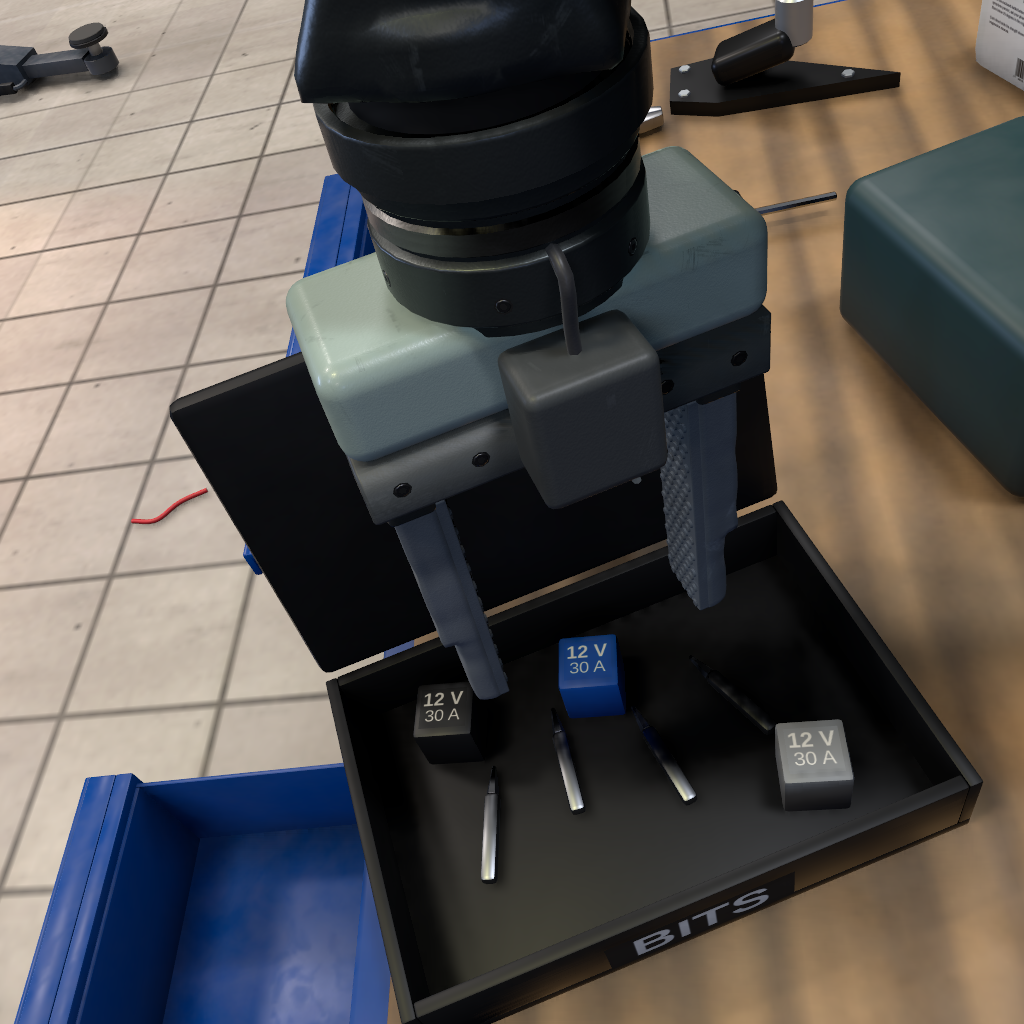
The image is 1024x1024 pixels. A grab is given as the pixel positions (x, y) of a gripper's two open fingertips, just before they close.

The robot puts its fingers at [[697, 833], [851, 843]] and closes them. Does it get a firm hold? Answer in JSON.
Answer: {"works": false, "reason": "slips"}

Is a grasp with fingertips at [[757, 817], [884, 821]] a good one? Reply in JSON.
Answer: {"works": false, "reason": "blocked"}

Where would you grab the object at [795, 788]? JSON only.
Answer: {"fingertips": [[752, 778], [874, 772]]}

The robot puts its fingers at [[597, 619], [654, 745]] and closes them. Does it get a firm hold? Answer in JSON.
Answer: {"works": false, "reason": "blocked"}

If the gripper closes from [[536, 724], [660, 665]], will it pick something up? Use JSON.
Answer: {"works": true}

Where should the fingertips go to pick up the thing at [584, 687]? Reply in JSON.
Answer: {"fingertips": [[547, 729], [654, 685]]}

